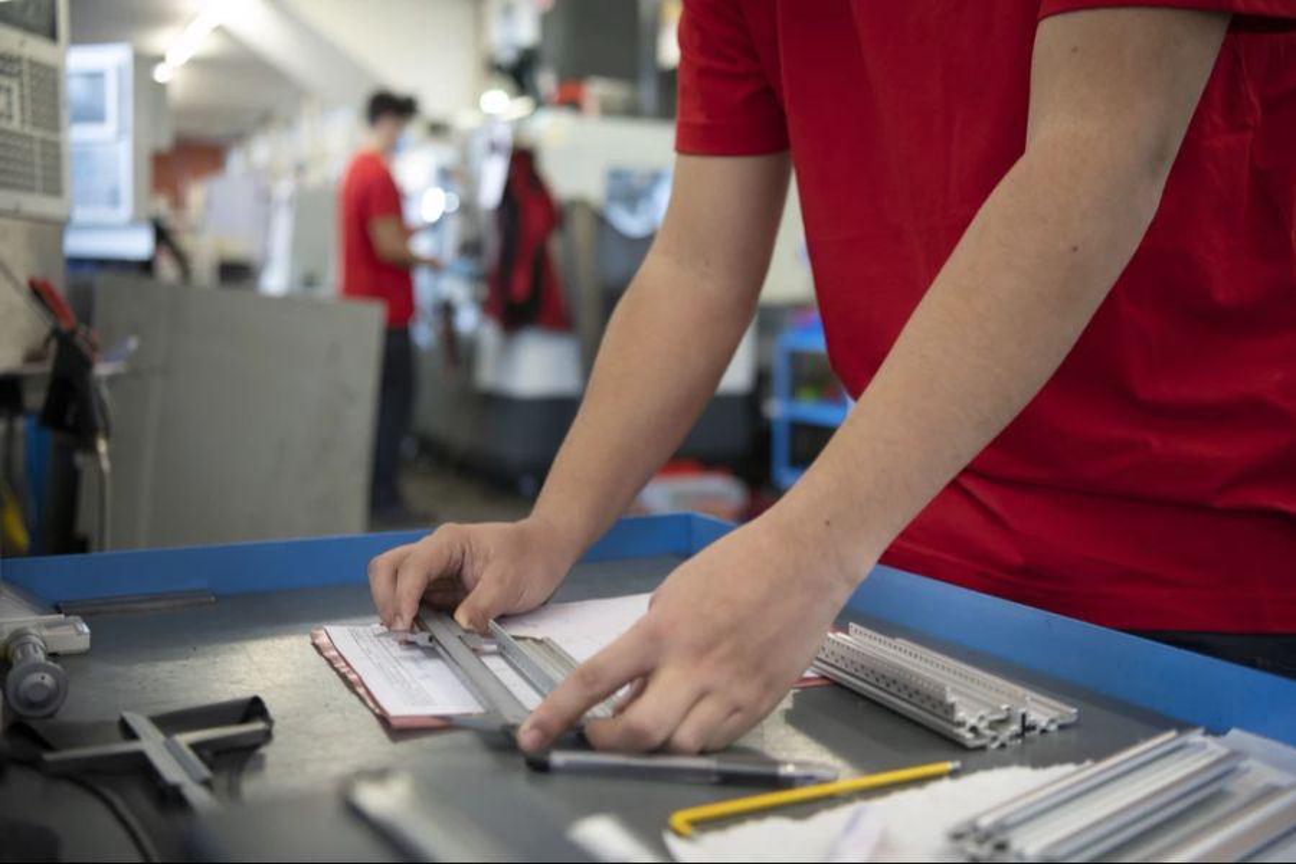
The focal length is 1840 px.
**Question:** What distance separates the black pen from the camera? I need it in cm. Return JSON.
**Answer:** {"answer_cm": 86.1}

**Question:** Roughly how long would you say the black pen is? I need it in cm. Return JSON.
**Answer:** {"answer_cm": 14.5}

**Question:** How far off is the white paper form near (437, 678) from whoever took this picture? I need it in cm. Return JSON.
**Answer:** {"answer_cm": 100.7}

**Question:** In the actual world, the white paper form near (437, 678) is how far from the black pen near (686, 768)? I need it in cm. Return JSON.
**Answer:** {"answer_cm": 19.9}

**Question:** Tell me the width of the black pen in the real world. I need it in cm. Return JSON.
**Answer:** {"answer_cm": 1.2}

